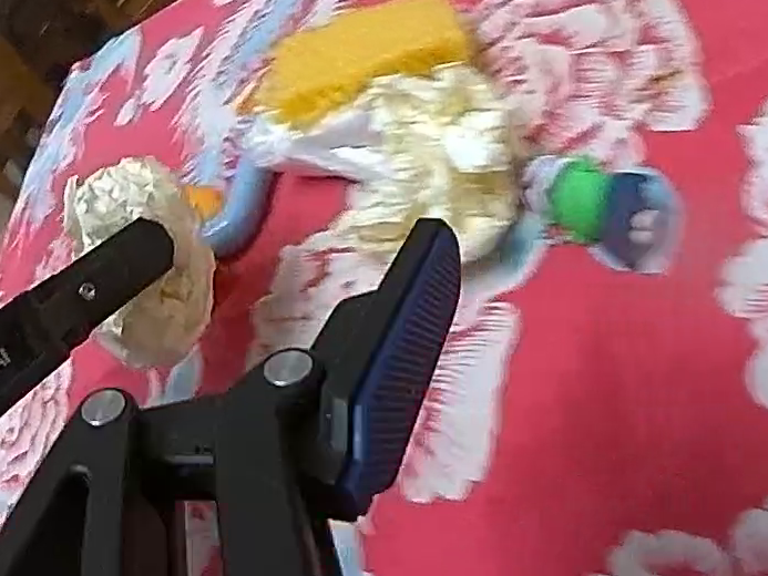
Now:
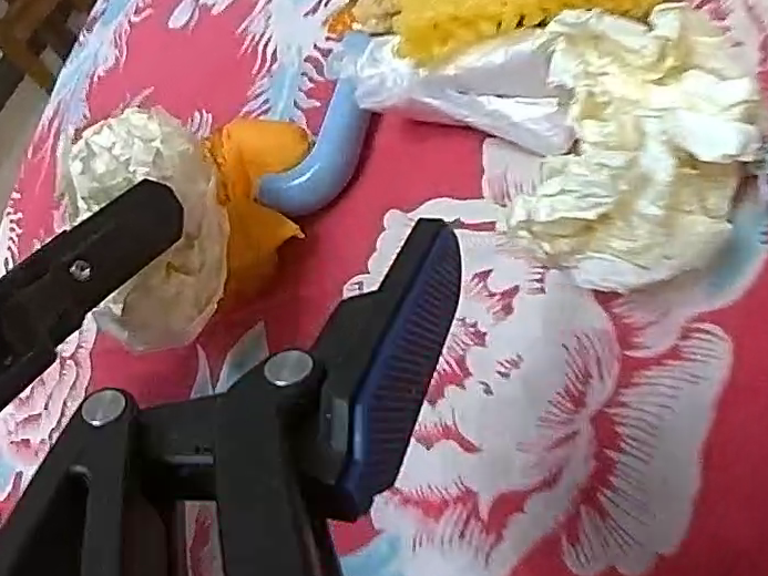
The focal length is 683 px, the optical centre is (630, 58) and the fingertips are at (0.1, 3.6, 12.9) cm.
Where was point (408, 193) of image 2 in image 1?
[298, 231]
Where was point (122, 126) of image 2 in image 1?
[119, 173]
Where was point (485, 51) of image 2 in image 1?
[338, 114]
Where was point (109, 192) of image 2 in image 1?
[108, 229]
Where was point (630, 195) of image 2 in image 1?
[422, 203]
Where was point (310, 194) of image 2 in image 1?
[224, 240]
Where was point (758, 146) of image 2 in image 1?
[508, 159]
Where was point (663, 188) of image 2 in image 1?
[444, 196]
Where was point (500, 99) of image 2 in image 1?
[353, 150]
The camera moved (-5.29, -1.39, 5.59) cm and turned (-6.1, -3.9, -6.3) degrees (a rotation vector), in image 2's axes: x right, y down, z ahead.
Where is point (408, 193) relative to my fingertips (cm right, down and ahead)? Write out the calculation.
Match in image 1: (298, 231)
Lens distortion: too large to triangulate
Depth by eye: about 21.0 cm
Right of the camera: about -7.2 cm
Down from the camera: about 4.4 cm
From the fingertips = (right, down, depth) - fingertips = (-7.2, 4.4, 21.0) - (0.1, 3.6, 12.9) = (-7.3, 0.8, 8.1) cm
Between the fingers? no
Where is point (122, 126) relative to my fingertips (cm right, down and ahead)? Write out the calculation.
Match in image 1: (119, 173)
Lens distortion: too large to triangulate
Depth by eye: about 15.1 cm
Right of the camera: about -14.2 cm
Down from the camera: about 1.9 cm
From the fingertips = (right, down, depth) - fingertips = (-14.2, 1.9, 15.1) - (0.1, 3.6, 12.9) = (-14.3, -1.7, 2.2) cm
Between the fingers? no
